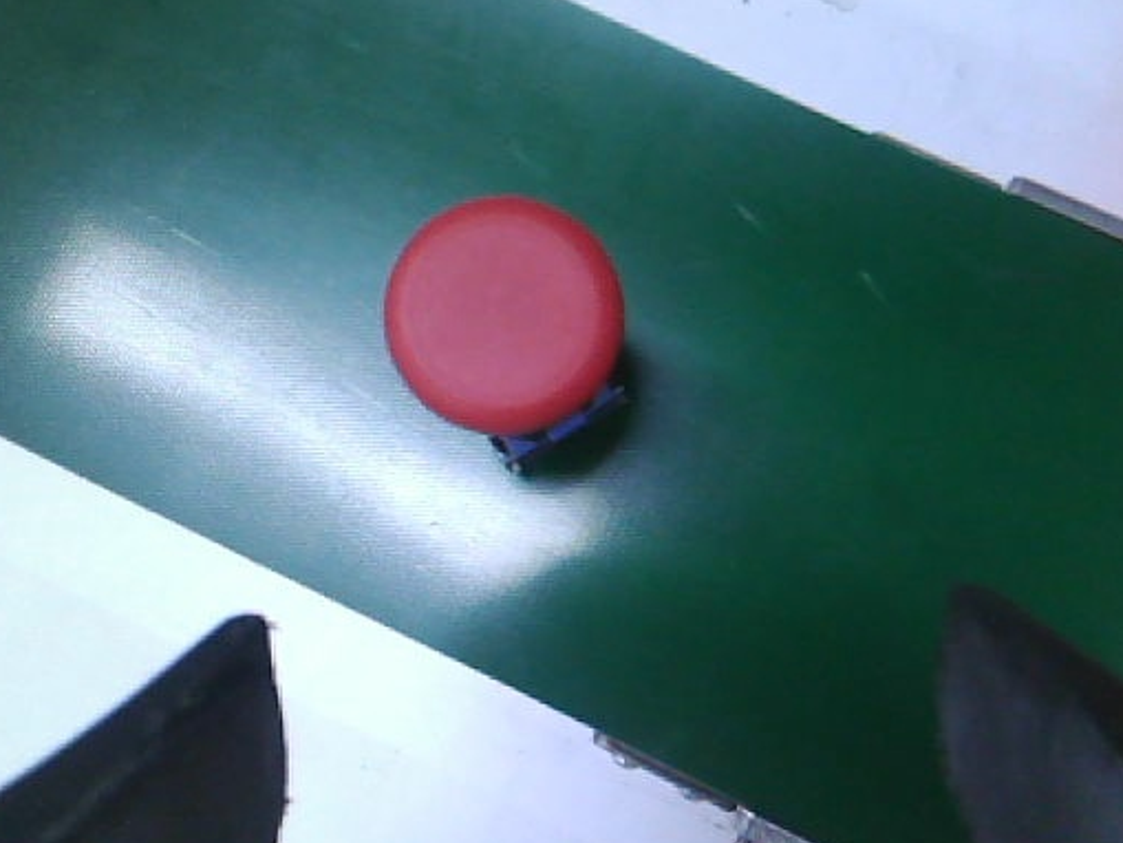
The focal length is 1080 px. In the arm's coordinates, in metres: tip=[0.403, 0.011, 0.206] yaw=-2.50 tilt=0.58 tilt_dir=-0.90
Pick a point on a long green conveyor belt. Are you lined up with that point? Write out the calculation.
Long green conveyor belt: pixel (193, 104)
Spot straight below the gripper: (630, 660)
Offset right in the picture ≈ -0.098 m
Offset up in the picture ≈ 0.131 m
Picture right, in the arm's axes = (cos(yaw), sin(yaw)) = (cos(-2.50), sin(-2.50)) = (-0.801, -0.598)
Picture up, in the arm's axes = (-sin(yaw), cos(yaw)) = (0.598, -0.801)
Move = offset right · picture right + offset up · picture up = -0.098 · (-0.801, -0.598) + 0.131 · (0.598, -0.801) = (0.157, -0.046) m
Target = tip + move = (0.403, 0.011) + (0.157, -0.046) = (0.560, -0.035) m
Distance to move = √(0.157² + (-0.046)²) = 0.164 m
Lined up (within 0.02 m)? 0.164 ≥ 0.02, so no
